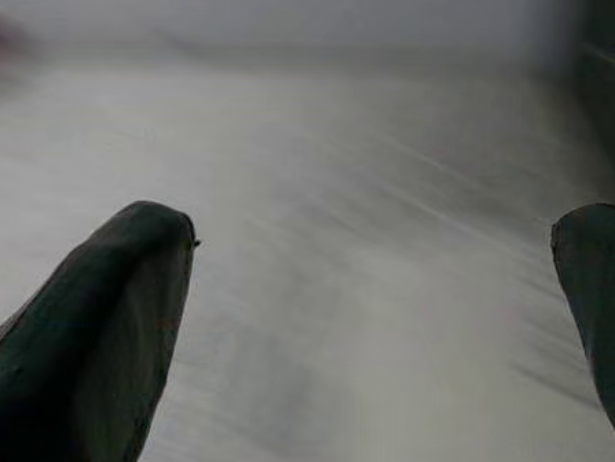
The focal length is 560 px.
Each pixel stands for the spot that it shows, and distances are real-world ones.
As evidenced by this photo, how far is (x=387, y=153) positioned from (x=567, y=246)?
79.4cm

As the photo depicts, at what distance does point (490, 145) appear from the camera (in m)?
0.873

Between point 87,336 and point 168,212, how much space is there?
0.121 ft

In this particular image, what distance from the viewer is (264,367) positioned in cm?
55.0

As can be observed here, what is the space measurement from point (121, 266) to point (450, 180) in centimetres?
77.1

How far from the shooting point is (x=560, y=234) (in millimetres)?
101

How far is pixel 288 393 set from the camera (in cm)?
52.1

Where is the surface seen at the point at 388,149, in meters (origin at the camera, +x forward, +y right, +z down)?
(0.886, 0.130, -0.131)

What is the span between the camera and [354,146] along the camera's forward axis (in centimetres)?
90.2

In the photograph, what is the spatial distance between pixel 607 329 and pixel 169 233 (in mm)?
71

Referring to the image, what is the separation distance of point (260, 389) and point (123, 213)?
459 mm

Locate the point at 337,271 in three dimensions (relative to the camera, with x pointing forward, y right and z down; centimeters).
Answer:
(65.5, 3.6, 4.6)

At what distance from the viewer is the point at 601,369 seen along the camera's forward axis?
89 mm

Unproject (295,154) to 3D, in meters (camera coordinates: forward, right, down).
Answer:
(0.897, -0.019, -0.123)

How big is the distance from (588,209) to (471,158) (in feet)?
2.578

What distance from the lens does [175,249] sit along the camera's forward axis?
95 mm

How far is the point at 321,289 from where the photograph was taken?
632mm

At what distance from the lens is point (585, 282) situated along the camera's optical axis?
9.3 cm
